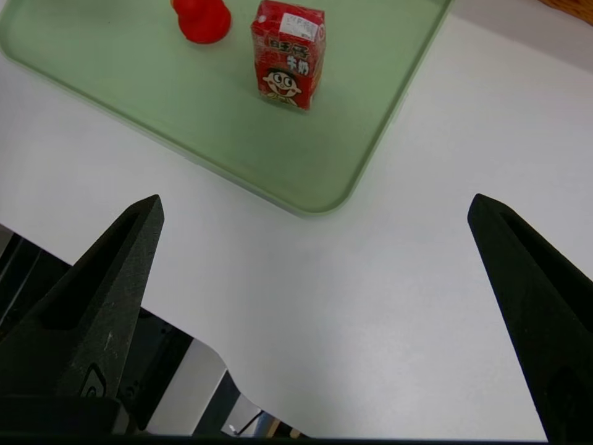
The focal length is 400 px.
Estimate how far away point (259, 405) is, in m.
0.35
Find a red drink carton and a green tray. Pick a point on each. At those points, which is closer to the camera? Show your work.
Red drink carton: pixel (289, 26), depth ≈ 27.3 cm
Green tray: pixel (107, 47), depth ≈ 38.4 cm
Comparison: 27.3 < 38.4
Answer: red drink carton
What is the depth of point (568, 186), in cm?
34.0
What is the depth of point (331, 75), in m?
0.36
